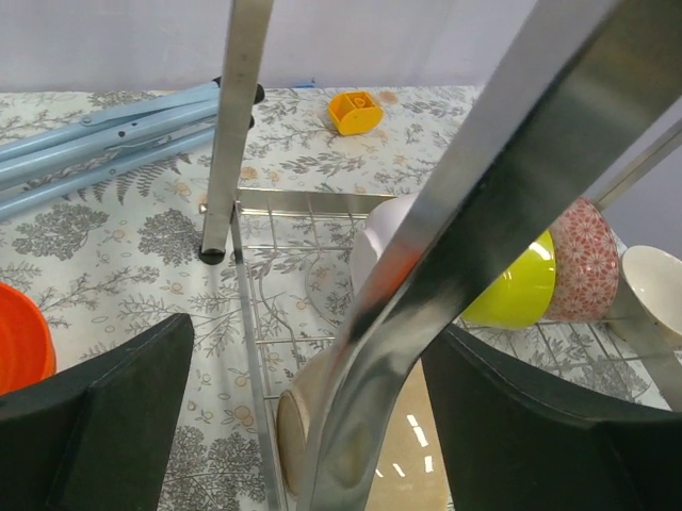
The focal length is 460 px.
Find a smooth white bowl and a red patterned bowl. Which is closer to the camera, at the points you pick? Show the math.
Smooth white bowl: pixel (678, 297), depth ≈ 47.2 cm
Red patterned bowl: pixel (580, 229), depth ≈ 34.9 cm
Depths: 34.9 < 47.2
Answer: red patterned bowl
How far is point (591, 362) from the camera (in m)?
0.462
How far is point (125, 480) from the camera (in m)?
0.095
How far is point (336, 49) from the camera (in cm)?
58.2
